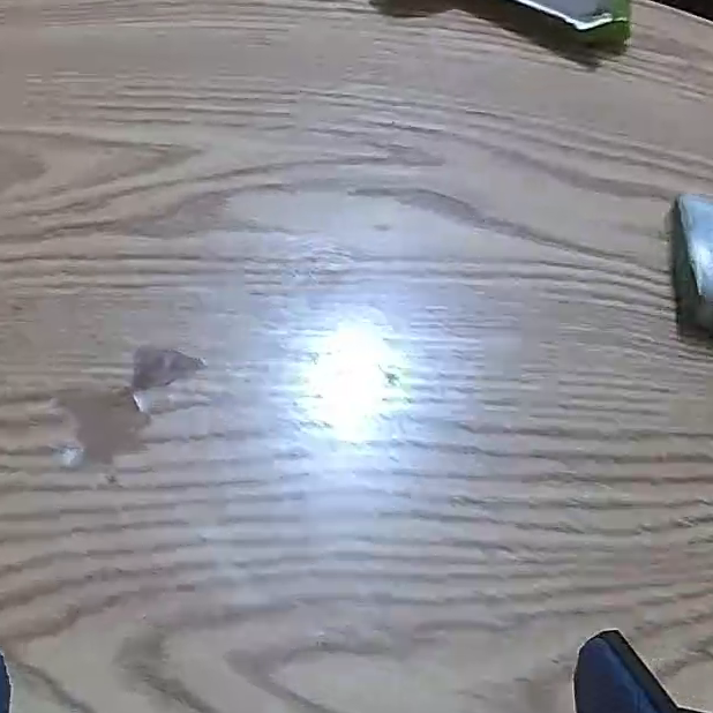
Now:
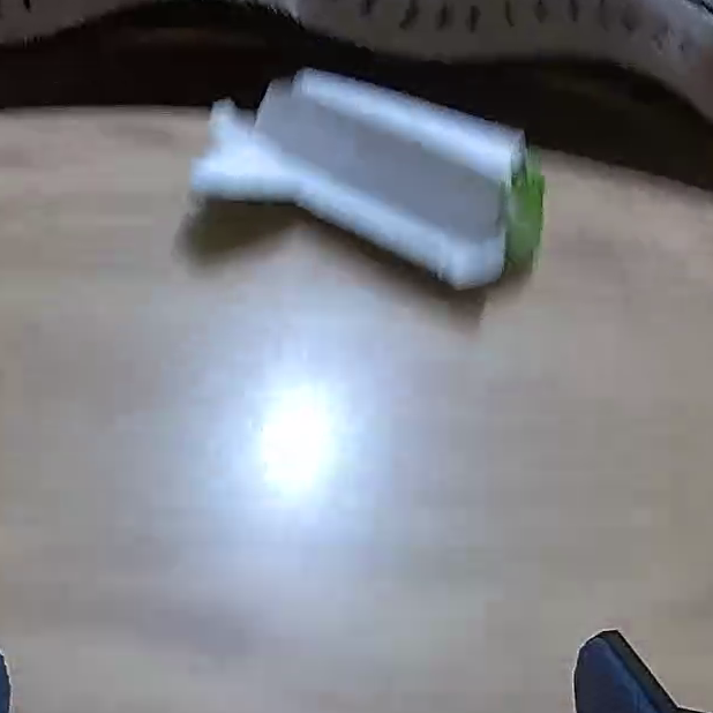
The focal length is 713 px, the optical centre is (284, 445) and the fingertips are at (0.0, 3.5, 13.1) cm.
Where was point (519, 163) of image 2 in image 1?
out of view
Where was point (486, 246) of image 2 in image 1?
[598, 19]
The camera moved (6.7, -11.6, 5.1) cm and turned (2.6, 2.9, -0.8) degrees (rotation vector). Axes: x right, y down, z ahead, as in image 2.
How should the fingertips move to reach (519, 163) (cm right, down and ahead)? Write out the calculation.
Same point in image 1: out of view, so can't triangulate
Depth ≈ 22.7 cm
Right of the camera ≈ 8.3 cm
Down from the camera ≈ -9.9 cm
Offset = (right, down, depth) - fingertips = (8.3, -9.9, 22.7) - (0.0, 3.5, 13.1) = (8.3, -13.4, 9.6) cm
Between the fingers? no
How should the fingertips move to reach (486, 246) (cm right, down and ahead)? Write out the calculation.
Same point in image 1: (598, 19)
Lens distortion: too large to triangulate
Depth ≈ 22.8 cm
Right of the camera ≈ 6.8 cm
Down from the camera ≈ -6.7 cm
Offset = (right, down, depth) - fingertips = (6.8, -6.7, 22.8) - (0.0, 3.5, 13.1) = (6.8, -10.2, 9.7) cm
Between the fingers? no
